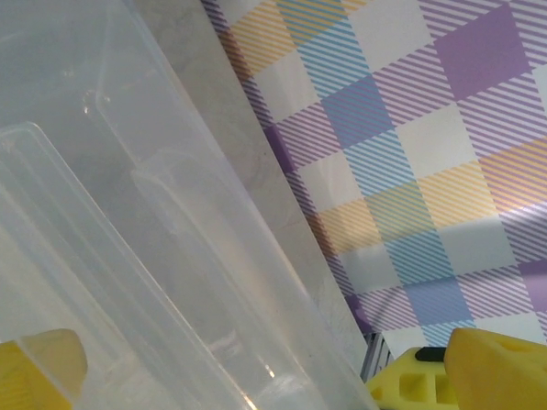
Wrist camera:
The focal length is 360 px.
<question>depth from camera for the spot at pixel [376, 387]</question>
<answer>I'd say 14.3 cm.</answer>
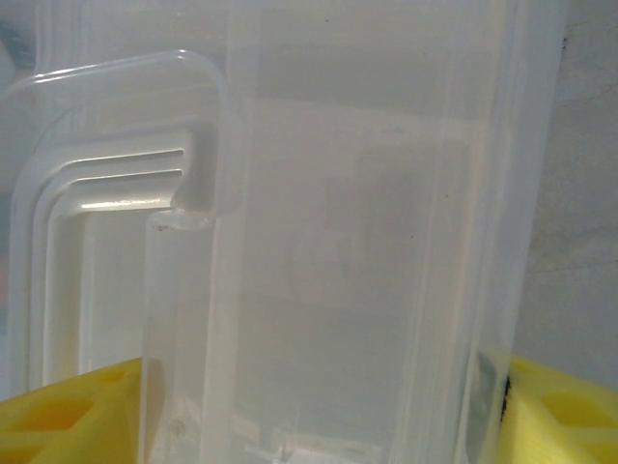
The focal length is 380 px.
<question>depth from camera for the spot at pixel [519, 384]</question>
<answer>I'd say 7.5 cm.</answer>
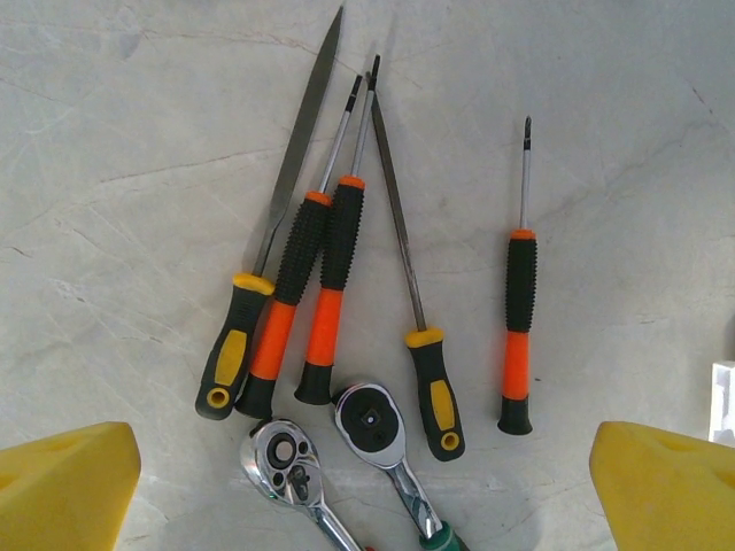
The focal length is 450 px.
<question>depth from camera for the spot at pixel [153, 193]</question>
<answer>I'd say 17.7 cm.</answer>
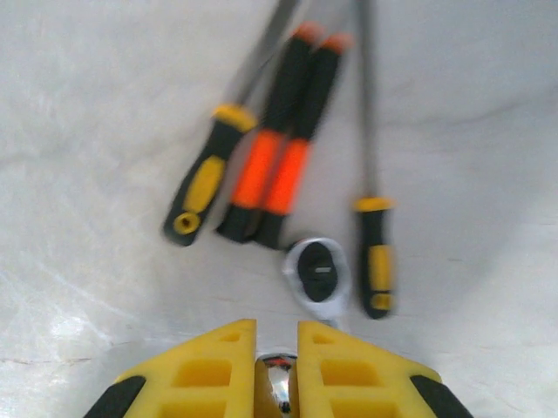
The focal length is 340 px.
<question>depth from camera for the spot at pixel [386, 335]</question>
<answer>I'd say 19.0 cm.</answer>
